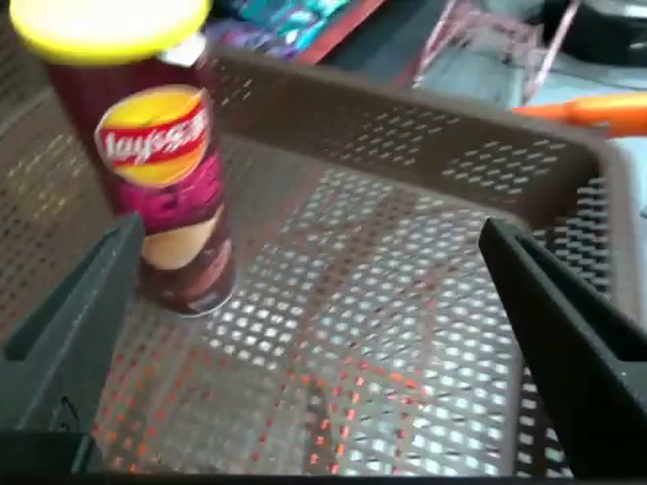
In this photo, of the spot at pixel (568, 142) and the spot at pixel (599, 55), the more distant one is the spot at pixel (599, 55).
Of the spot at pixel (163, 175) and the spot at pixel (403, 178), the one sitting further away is the spot at pixel (403, 178).
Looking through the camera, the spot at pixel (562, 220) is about 0.340 m away.
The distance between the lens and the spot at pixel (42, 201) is 0.361 m.
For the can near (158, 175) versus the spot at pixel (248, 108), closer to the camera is the can near (158, 175).
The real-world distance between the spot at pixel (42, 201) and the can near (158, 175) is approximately 0.227 m.
